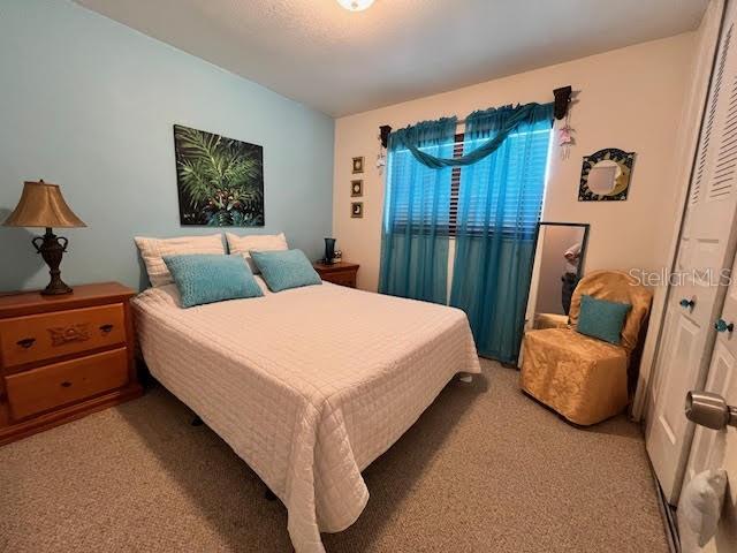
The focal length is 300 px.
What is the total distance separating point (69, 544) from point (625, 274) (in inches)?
123

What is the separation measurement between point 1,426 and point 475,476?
2.34 meters

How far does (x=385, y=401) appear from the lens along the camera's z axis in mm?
1238

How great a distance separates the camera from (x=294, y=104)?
304 cm

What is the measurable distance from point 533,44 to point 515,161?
0.76 metres

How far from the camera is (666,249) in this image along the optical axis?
5.65 ft

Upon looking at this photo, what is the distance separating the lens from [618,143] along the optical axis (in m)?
2.06

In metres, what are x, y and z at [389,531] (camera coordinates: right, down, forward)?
(0.08, 0.98, 1.13)

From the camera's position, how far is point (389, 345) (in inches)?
55.6

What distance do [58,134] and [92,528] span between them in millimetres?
2116

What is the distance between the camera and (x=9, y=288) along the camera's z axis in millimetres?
1740

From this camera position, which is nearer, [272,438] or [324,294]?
[272,438]

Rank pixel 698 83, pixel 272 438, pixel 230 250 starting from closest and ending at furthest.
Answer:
pixel 272 438, pixel 698 83, pixel 230 250

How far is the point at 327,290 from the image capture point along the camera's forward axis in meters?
2.50

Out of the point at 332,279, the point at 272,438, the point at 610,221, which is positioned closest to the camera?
the point at 272,438

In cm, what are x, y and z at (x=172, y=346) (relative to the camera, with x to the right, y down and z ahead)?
(-107, 38, 161)

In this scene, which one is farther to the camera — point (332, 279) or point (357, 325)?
point (332, 279)

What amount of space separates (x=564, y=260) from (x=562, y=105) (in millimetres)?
1150

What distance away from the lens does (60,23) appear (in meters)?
1.74

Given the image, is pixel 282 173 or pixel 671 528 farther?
pixel 282 173

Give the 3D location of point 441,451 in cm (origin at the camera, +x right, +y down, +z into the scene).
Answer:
(39, 92, 156)

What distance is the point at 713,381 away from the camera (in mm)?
1033

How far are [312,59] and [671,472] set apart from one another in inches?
124
